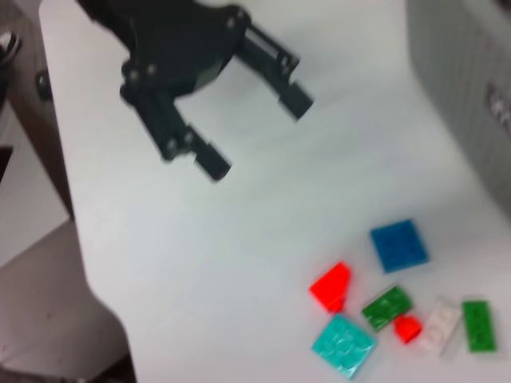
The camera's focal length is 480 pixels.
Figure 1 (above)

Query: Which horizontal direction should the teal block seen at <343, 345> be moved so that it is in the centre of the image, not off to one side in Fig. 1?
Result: left
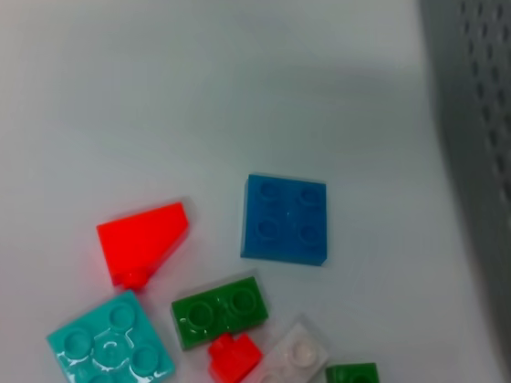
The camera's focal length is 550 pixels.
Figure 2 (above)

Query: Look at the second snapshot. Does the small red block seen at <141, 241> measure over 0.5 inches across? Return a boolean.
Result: true
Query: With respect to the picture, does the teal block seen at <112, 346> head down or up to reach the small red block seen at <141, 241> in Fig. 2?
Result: up
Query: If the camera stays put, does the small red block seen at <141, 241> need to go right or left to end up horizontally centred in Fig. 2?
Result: right
